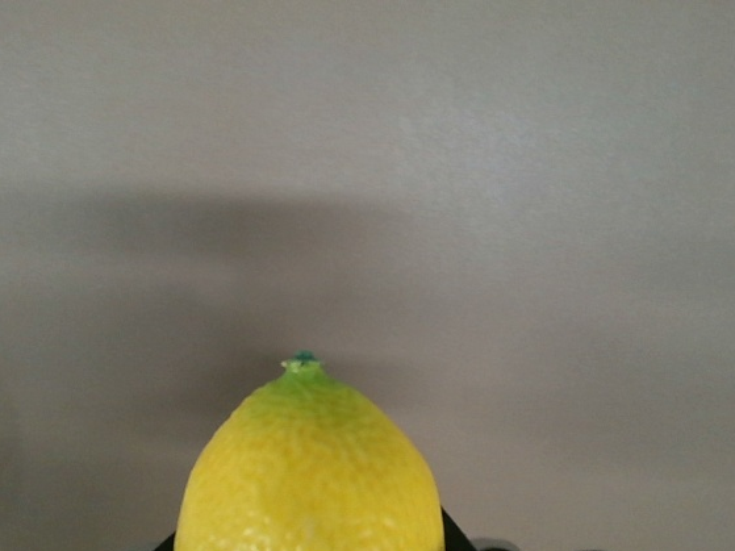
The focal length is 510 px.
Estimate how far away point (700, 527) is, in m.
0.306
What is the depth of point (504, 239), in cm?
26.9
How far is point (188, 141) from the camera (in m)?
0.261
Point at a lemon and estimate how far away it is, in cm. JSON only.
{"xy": [310, 529], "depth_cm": 9.3}
